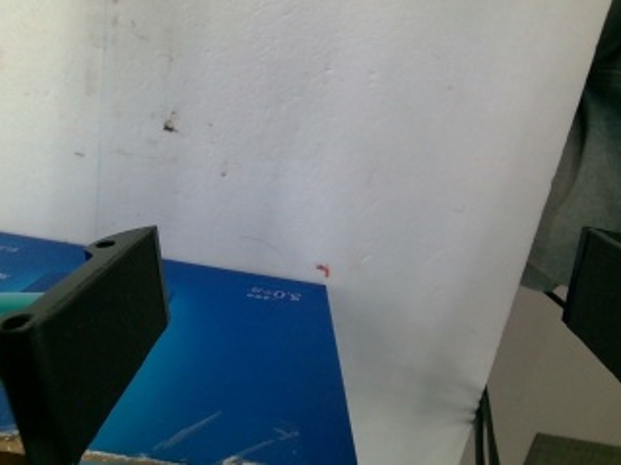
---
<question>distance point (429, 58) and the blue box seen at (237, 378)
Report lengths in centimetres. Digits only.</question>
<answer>21.5</answer>
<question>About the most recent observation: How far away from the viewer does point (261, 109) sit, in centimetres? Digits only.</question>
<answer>26.2</answer>
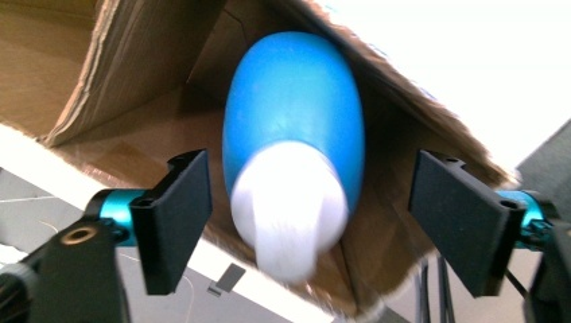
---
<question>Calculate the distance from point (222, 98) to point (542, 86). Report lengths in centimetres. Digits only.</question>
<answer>28.1</answer>
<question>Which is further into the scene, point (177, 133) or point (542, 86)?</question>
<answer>point (542, 86)</answer>
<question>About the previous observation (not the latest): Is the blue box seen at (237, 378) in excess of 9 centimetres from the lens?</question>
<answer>Yes.</answer>
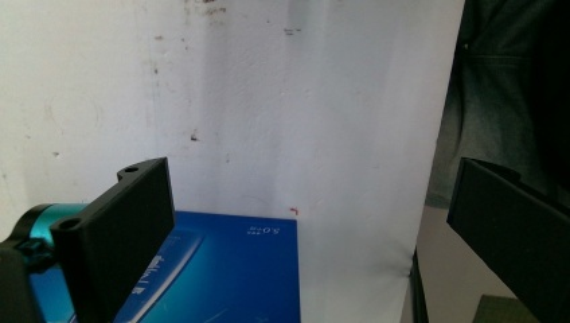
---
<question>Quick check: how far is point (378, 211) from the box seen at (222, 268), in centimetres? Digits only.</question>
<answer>18.5</answer>
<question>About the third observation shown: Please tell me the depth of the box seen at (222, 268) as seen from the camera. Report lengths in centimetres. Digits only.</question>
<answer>24.1</answer>
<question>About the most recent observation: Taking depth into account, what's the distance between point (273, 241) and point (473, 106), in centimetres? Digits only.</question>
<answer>32.4</answer>
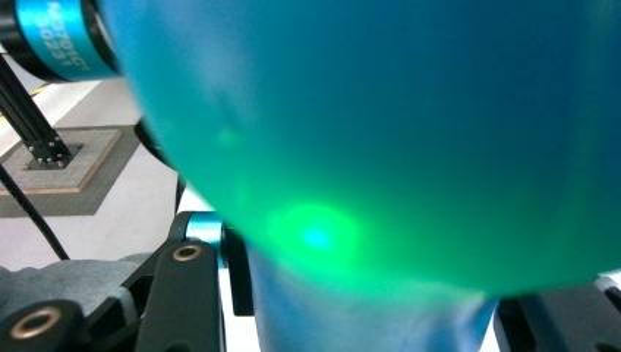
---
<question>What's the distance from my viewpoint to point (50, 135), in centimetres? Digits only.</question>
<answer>121.8</answer>
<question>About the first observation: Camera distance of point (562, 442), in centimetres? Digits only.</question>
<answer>115.5</answer>
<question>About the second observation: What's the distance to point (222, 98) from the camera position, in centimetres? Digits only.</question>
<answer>26.5</answer>
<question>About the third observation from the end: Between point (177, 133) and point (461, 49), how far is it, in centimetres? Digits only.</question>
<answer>23.7</answer>
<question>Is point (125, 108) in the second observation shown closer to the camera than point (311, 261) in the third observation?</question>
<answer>Yes.</answer>
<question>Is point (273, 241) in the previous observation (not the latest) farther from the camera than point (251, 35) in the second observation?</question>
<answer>Yes.</answer>
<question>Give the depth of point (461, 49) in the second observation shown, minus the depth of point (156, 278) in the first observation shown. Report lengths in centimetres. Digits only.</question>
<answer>14.8</answer>
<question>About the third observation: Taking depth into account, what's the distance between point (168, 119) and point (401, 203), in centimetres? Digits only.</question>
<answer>27.0</answer>
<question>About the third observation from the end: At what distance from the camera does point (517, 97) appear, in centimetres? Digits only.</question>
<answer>25.7</answer>
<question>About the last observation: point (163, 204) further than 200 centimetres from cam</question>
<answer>No.</answer>
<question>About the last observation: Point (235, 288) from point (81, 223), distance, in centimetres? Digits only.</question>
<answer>128.7</answer>
